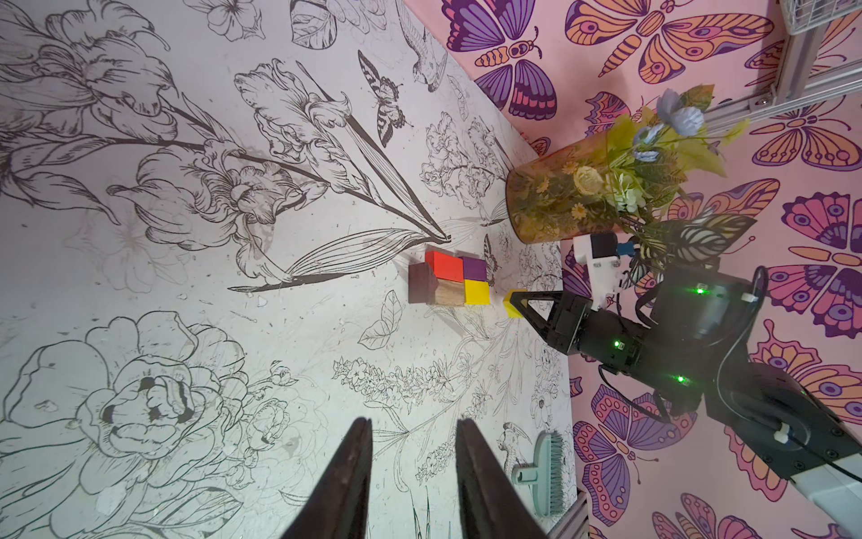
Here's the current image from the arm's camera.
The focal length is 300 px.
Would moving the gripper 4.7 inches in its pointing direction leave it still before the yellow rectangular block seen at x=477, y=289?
yes
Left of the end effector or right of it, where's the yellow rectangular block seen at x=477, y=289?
right
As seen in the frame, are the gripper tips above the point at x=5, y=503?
yes
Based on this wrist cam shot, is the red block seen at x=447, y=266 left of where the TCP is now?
no
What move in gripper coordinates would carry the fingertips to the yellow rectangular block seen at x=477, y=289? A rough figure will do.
right 8 centimetres; down 13 centimetres; forward 30 centimetres
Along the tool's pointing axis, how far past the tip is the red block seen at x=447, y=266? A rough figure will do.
about 27 centimetres
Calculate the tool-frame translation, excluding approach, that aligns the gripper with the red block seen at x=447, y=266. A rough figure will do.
right 4 centimetres; down 8 centimetres
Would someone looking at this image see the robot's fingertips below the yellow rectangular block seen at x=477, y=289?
yes
